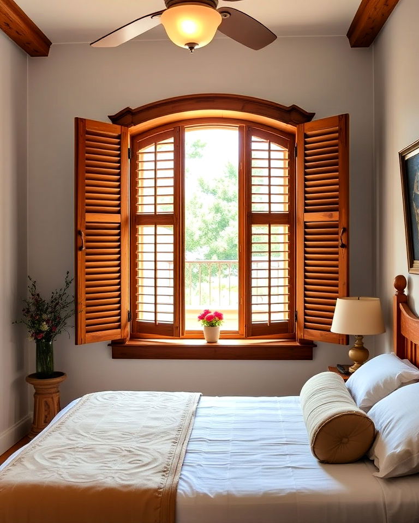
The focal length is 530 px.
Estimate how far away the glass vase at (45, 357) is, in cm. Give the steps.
Edge pixels: (44, 341), (45, 378)
True size: about 28.2 cm
Apparent size = sqrt((45 - 44)^2 + (378 - 341)^2) = 37 px
Depth = focal length * true size / apparent size = 530 * 28.2 / 37 = 403.9 cm
